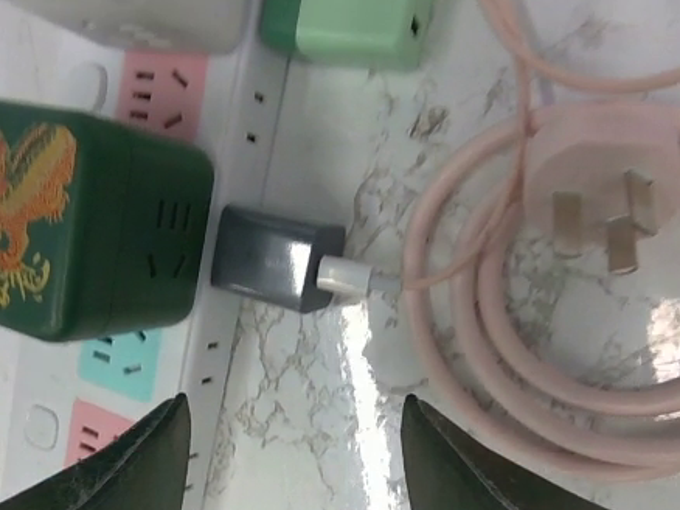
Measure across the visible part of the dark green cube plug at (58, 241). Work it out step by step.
Physical size ≈ 5.4 cm
Endpoints: (45, 339), (77, 112)
Size in the image = sqrt((77 - 45)^2 + (339 - 112)^2) = 229 px
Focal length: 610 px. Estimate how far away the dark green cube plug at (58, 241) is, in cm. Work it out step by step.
Depth = focal length * physical size / size in the image = 610 * 5.4 / 229 = 14.4 cm
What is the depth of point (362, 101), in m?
0.199
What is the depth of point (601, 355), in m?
0.175
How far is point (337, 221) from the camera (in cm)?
20.6
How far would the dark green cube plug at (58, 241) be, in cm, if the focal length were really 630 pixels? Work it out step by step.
Depth = focal length * physical size / size in the image = 630 * 5.4 / 229 = 14.9 cm
